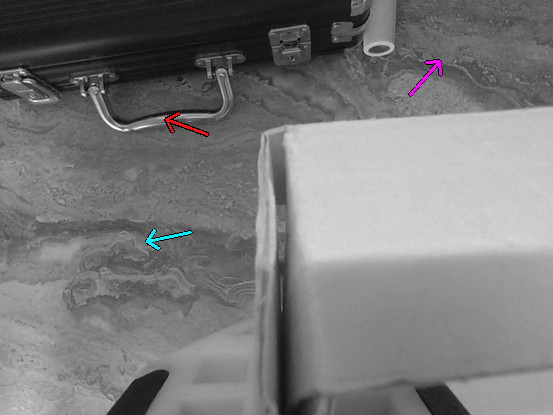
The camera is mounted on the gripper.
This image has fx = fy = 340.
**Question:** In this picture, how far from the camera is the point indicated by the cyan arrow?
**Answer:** around 26 cm

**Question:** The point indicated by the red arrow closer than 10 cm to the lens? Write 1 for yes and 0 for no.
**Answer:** 0

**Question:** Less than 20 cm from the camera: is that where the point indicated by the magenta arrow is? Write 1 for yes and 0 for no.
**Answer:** 0

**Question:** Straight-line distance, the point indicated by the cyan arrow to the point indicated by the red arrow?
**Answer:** around 9 cm

